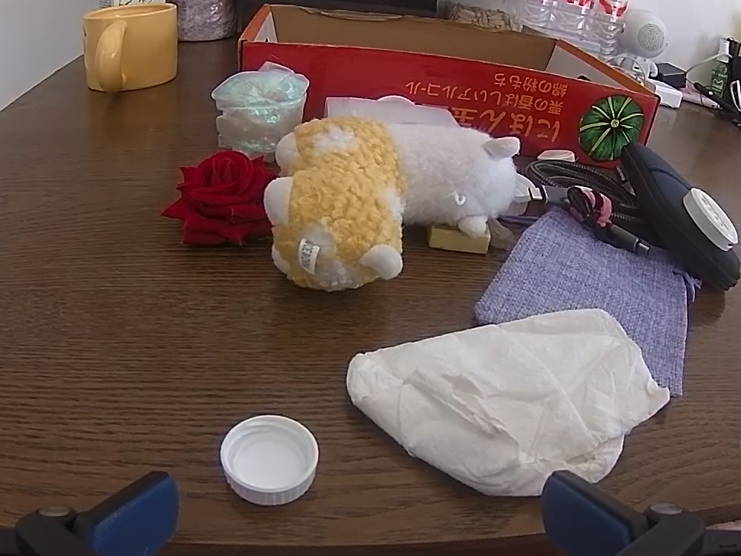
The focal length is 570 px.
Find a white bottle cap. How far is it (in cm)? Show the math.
Pixel: (268, 454)
Opposite edges: (221, 460), (317, 460)
Span in pixels = 317 - 221 = 96 px
Physical span ~ 3.0 cm
Distance from the camera = focal length * physical span / span in pixels = 570 * 3.0 / 96 = 17.8 cm
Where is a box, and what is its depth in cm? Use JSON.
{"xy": [502, 83], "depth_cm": 37.7}
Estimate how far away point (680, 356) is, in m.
0.23
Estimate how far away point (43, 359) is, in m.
0.20
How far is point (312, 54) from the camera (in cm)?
35.4
